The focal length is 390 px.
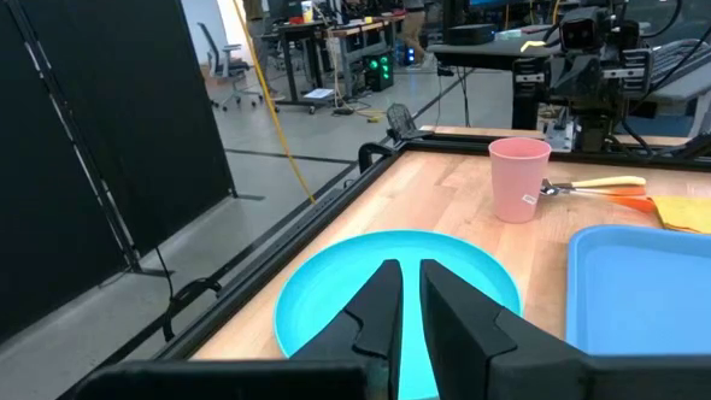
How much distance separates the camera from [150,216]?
225.3 cm

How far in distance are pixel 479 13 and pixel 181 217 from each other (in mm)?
2031

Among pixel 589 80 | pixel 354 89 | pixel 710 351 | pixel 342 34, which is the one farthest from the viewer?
pixel 354 89

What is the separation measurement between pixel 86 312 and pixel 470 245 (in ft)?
6.856

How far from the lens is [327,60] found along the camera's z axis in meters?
4.796

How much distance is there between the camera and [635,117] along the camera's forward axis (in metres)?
0.849

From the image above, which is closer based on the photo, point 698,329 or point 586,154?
point 698,329

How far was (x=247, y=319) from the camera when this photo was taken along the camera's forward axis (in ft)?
1.440

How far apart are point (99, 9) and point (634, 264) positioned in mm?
2362

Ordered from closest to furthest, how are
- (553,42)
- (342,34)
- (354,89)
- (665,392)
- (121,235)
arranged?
1. (665,392)
2. (553,42)
3. (121,235)
4. (342,34)
5. (354,89)

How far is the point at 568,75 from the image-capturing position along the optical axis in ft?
1.736

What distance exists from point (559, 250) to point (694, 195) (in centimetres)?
26.5

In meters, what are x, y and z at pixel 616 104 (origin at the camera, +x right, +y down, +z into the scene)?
(0.446, -0.164, 0.647)

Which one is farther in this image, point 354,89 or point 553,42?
point 354,89

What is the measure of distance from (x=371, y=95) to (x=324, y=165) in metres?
2.030

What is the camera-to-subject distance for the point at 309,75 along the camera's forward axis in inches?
184.52

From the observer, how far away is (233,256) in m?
2.131

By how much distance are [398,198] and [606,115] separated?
1.300ft

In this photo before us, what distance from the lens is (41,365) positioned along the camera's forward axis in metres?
1.626

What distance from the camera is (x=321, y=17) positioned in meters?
3.970

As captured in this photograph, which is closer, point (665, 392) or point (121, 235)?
point (665, 392)

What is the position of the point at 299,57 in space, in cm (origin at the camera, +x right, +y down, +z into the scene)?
(-68.7, -175.9, 484.2)

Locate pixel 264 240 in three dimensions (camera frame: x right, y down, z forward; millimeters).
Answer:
(-513, 229, 2227)
